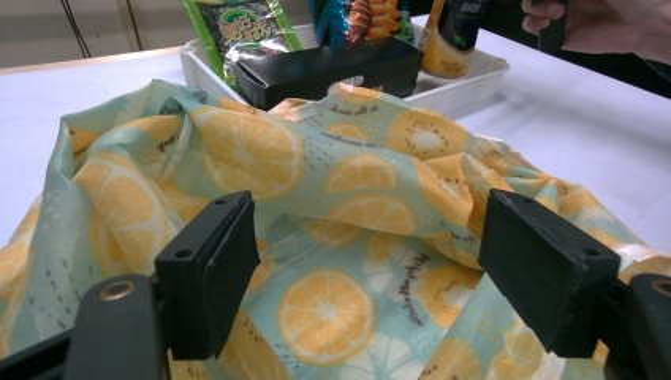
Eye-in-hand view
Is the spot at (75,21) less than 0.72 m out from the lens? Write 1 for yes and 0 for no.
0
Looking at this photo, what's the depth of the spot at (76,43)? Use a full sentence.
The spot at (76,43) lies at roughly 1.199 m from the camera.
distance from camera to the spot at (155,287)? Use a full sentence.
Relative to the camera, the spot at (155,287) sits at a depth of 0.068 m.
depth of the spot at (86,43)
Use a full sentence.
The spot at (86,43) appears at a camera distance of 1.215 m.
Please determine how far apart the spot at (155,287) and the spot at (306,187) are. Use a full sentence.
The actual distance between the spot at (155,287) and the spot at (306,187) is close to 0.102 m.
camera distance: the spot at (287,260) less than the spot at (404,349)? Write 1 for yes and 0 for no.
0
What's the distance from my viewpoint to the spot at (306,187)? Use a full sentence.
Seen from the camera, the spot at (306,187) lies at a depth of 0.165 m.
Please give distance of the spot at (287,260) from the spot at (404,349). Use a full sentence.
The distance of the spot at (287,260) from the spot at (404,349) is about 0.079 m.
